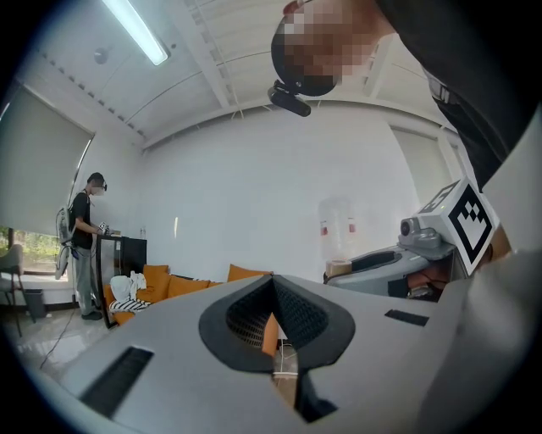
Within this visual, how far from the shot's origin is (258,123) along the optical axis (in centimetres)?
147.6

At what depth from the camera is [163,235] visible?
1.384 m

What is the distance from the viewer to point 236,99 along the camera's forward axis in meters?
1.275

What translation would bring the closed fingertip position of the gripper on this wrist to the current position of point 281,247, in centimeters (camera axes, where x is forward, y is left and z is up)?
(103.1, -8.8, -23.5)

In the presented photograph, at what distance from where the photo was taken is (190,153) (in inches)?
61.71

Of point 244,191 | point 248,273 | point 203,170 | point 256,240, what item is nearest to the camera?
point 248,273

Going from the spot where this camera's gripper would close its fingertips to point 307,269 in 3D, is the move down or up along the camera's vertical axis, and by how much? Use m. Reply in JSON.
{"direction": "down", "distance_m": 0.435}

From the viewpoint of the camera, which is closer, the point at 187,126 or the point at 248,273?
the point at 248,273

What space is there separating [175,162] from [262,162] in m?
1.406

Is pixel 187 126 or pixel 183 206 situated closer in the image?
pixel 183 206

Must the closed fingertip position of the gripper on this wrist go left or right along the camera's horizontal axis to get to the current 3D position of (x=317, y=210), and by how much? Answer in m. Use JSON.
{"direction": "right", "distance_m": 0.420}

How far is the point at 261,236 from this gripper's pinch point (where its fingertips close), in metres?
1.093

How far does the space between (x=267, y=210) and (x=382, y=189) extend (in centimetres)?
123.7

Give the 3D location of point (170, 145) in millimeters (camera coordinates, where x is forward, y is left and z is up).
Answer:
(1726, 1757, 1230)

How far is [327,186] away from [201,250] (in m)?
1.475

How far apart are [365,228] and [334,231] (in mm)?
465

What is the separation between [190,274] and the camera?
122.6 centimetres

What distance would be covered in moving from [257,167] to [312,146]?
653 mm

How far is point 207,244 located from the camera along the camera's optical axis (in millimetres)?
1262

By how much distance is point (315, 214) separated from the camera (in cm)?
114.2

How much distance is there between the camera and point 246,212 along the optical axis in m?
1.258

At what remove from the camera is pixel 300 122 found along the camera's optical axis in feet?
4.531

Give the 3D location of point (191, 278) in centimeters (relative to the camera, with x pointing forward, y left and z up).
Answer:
(119.0, 87.2, -69.4)

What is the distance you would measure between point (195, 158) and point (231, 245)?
4.265ft

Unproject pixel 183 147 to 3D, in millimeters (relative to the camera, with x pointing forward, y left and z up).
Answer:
(1633, 1374, 1061)

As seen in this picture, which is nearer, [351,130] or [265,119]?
[351,130]

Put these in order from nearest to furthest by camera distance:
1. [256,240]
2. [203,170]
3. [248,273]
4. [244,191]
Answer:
1. [248,273]
2. [256,240]
3. [244,191]
4. [203,170]
